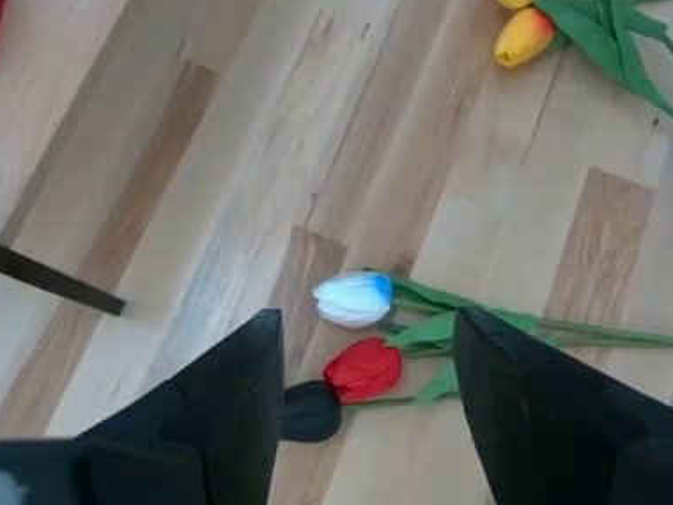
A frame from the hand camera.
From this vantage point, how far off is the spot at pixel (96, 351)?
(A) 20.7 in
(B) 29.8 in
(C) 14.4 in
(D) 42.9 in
(C) 14.4 in
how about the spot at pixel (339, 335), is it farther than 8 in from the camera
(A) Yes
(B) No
(A) Yes
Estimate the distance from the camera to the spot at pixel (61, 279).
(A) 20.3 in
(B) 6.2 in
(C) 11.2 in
(C) 11.2 in
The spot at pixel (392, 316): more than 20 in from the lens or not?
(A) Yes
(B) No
(B) No
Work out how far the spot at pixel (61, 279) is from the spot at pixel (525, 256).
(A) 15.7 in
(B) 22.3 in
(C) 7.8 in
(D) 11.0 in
(D) 11.0 in
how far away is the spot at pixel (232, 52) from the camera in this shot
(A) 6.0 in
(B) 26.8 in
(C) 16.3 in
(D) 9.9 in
(C) 16.3 in
